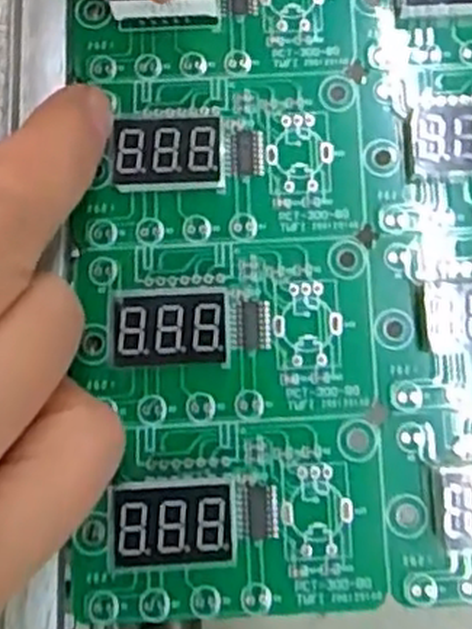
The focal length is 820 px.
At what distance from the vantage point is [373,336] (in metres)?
0.172

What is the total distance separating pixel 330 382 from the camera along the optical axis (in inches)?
6.78

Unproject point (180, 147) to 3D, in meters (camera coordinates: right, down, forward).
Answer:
(-0.012, -0.035, 0.169)

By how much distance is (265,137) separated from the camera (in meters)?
0.174

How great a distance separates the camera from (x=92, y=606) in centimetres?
17.4

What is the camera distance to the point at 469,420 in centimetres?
16.9

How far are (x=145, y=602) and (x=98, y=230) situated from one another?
74 mm

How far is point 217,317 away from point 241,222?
0.071ft

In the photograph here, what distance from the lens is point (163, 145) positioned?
0.169 metres

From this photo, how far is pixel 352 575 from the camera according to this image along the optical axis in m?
0.171

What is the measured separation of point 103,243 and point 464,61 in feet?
0.288

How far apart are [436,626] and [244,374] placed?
14.9 centimetres

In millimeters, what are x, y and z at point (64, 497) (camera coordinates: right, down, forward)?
(-28, 29, 145)

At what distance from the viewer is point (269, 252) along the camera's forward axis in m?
0.174

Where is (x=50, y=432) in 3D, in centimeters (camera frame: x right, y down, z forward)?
(-3.1, 1.9, 14.7)

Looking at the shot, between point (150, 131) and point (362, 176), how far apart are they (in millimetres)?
46

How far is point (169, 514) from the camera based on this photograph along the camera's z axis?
0.167 metres
